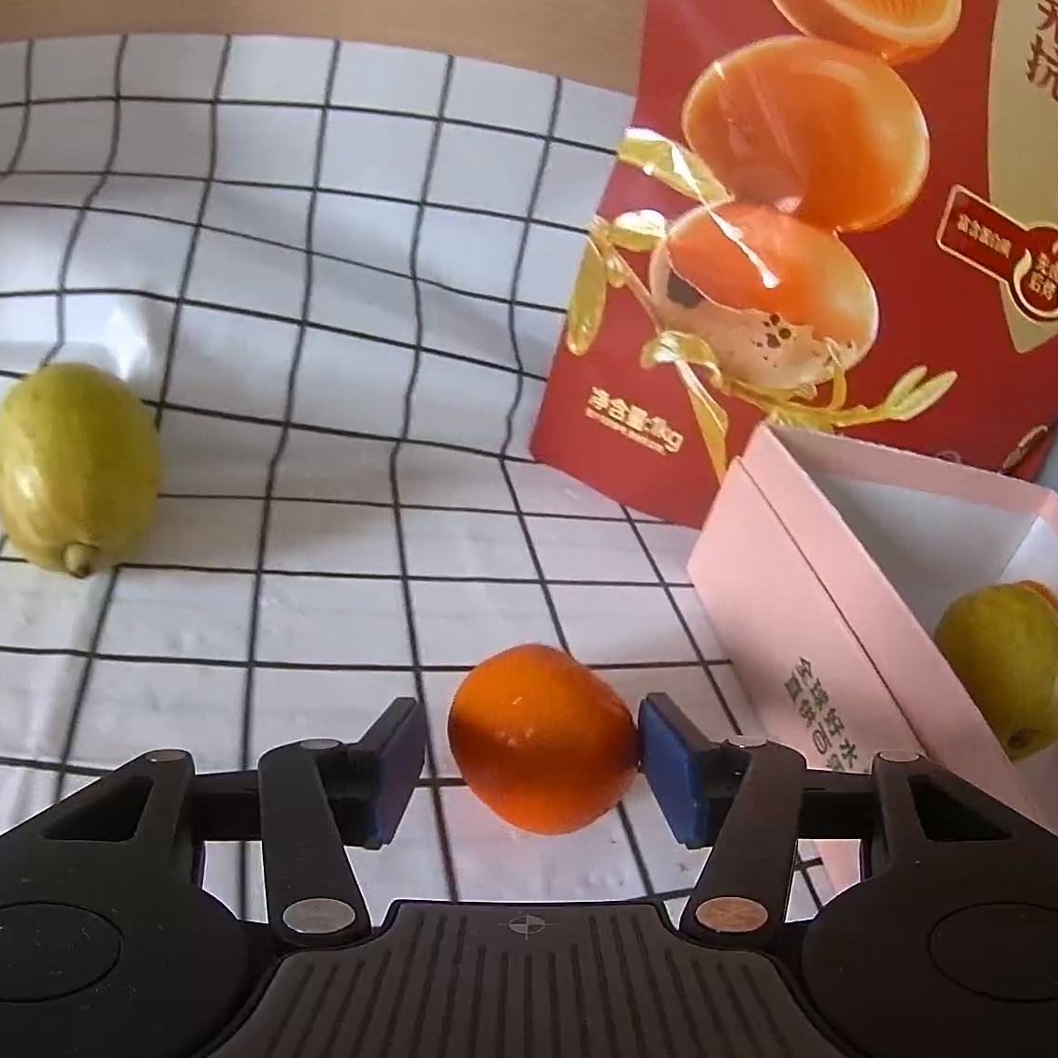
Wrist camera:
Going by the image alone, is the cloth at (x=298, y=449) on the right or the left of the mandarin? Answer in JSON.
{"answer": "left"}

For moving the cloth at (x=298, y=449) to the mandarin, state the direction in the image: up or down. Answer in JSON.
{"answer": "down"}

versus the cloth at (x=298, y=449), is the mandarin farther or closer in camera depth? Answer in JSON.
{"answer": "closer"}

